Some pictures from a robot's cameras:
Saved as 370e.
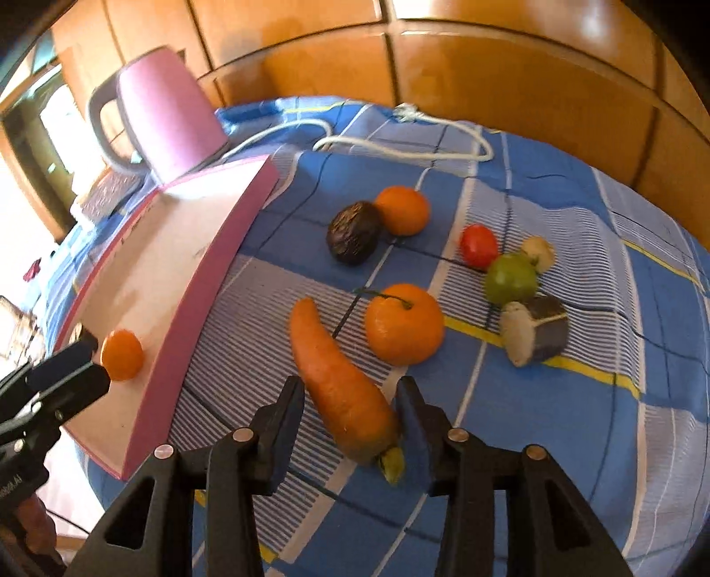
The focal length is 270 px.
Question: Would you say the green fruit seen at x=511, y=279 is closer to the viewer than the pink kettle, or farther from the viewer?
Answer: closer

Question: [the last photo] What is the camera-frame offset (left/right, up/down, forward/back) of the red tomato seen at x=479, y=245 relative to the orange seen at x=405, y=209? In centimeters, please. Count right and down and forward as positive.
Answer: (+4.4, +2.5, -1.5)

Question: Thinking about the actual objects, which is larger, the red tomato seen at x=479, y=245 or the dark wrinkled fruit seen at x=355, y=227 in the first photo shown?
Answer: dark wrinkled fruit

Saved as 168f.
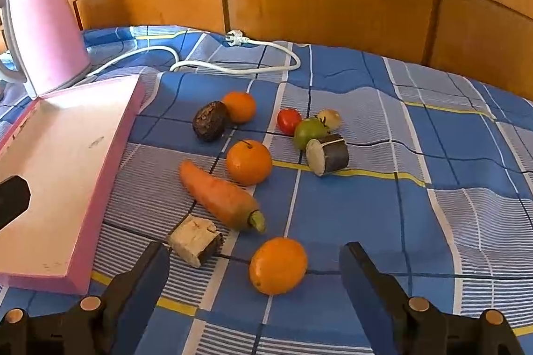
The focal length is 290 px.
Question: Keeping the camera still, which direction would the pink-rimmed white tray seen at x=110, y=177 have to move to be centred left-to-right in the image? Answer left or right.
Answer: right

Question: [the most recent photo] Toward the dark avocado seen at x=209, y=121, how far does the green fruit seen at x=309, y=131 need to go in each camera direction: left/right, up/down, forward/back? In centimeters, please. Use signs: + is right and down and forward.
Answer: (-9.7, -1.2, +1.5)

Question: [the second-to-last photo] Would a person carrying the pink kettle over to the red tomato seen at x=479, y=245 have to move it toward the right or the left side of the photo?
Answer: right

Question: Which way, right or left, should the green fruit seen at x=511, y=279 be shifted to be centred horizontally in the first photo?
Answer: left

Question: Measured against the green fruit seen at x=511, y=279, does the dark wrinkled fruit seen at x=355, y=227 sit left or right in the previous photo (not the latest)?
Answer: left

